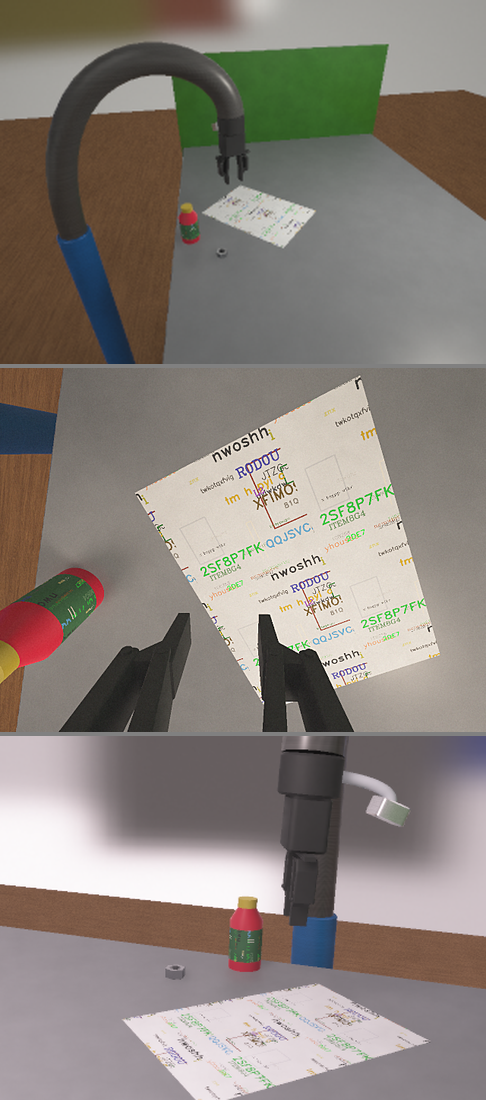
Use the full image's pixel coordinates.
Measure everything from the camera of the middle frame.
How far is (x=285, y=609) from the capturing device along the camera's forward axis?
0.28 meters

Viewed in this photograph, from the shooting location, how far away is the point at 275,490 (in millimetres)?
239

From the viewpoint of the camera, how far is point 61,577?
0.824 feet

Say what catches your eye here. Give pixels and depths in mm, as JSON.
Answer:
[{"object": "bottle", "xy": [46, 617], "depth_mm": 207}]

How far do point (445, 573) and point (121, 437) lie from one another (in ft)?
1.08

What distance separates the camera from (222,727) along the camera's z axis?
34.5 cm

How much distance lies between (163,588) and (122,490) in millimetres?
105

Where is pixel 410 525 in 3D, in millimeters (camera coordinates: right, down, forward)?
(155, -23, 246)

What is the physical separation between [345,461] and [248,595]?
0.16m

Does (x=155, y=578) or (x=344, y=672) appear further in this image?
(x=344, y=672)

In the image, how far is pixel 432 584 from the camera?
26.7cm

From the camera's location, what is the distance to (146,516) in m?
0.25

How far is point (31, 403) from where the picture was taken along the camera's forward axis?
1065 millimetres

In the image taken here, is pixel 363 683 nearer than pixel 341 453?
No

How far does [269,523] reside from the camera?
0.818ft

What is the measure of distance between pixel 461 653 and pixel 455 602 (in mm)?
70

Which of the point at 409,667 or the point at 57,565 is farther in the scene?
the point at 409,667

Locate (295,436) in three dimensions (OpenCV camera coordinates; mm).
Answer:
(43, -95, 223)
